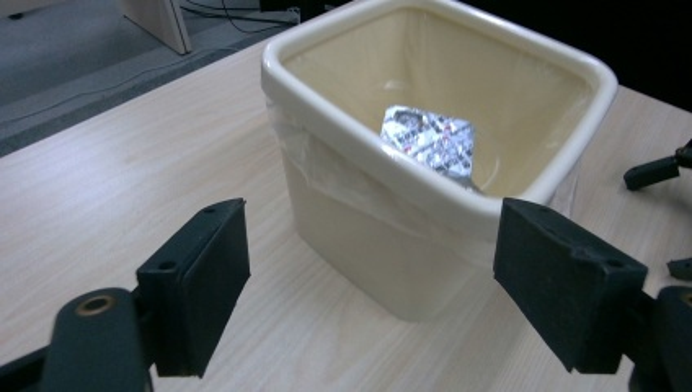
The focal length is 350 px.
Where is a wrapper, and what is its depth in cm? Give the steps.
Pixel: (428, 139)
Endpoints: (385, 115), (473, 156)
Span in the image = sqrt((473 - 385)^2 + (156 - 115)^2) = 97 px
True span ≈ 6.0 cm
Distance = focal length * true span / span in the image = 350 * 6.0 / 97 = 21.6 cm
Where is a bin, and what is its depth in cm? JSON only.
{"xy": [405, 196], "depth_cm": 15.1}
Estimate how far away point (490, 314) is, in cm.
26.1
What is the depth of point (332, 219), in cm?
22.3
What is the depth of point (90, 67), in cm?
149.8
